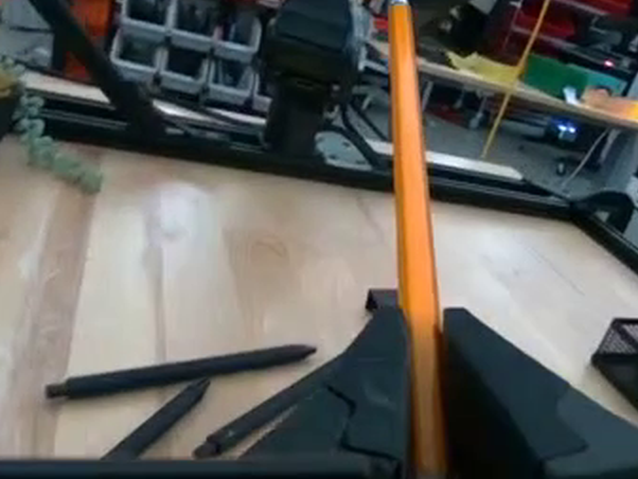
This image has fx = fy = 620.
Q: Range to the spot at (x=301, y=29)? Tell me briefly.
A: About 0.554 m.
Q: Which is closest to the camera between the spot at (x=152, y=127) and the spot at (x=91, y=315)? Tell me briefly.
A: The spot at (x=91, y=315) is the nearer one.
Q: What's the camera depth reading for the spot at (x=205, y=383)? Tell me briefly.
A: It's 0.316 m away.
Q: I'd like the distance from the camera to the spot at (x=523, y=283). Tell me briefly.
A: The depth is 0.538 m.
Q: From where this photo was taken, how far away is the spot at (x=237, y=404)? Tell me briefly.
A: It's 0.314 m away.
